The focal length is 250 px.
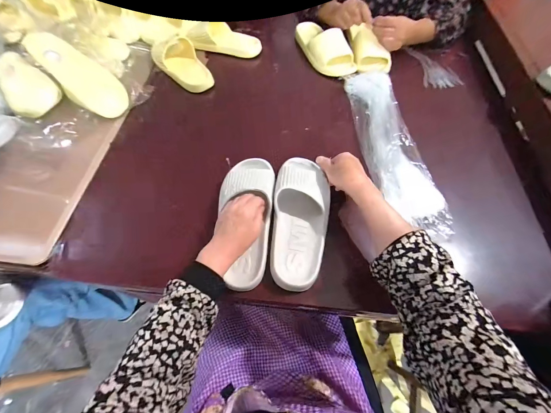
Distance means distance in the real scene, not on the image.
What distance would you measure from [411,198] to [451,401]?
350mm

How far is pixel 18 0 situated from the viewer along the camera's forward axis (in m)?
0.76

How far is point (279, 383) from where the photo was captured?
1.538ft

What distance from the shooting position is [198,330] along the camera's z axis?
336 mm

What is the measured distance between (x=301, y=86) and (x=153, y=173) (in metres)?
0.47

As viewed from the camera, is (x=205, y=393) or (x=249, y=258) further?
(x=205, y=393)

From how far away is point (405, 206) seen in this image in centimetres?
49.2

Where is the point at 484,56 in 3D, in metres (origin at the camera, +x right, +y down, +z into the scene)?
(0.640, -0.458, 0.749)

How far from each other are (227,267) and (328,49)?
66.9 cm

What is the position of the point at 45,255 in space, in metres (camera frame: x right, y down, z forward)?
(-0.423, 0.090, 0.451)

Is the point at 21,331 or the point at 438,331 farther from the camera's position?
the point at 21,331

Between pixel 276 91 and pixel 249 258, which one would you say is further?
pixel 276 91

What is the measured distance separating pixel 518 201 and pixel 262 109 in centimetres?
63.3

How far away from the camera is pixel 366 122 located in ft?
1.95

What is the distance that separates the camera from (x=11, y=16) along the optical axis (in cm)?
73.7

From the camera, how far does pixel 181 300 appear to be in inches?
13.14

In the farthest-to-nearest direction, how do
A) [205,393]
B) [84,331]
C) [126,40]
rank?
[84,331]
[126,40]
[205,393]

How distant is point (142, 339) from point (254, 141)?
0.50 m

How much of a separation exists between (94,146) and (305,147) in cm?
50.0

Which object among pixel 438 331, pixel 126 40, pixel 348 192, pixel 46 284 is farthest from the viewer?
pixel 126 40

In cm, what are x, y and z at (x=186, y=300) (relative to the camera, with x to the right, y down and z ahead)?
(-12.0, 12.7, 33.1)

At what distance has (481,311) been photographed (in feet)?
0.90

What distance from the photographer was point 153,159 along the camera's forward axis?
58.4 centimetres
